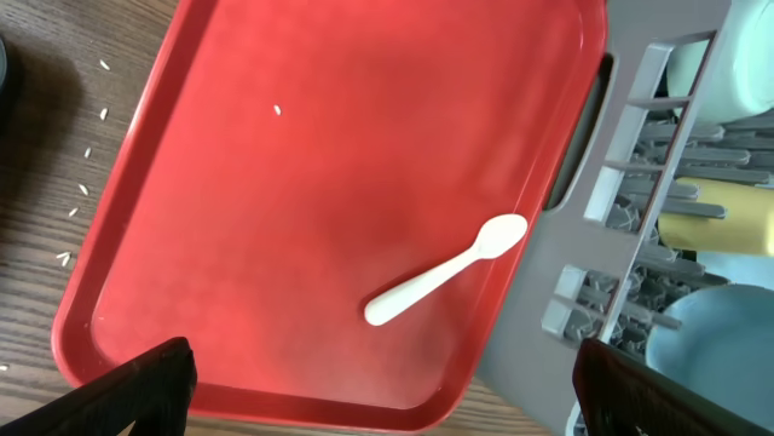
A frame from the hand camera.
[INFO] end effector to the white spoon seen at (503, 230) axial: 22.3 cm
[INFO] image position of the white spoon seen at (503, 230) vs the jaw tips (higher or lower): higher
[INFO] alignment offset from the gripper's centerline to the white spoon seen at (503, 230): 9.8 cm to the right, then 8.3 cm down
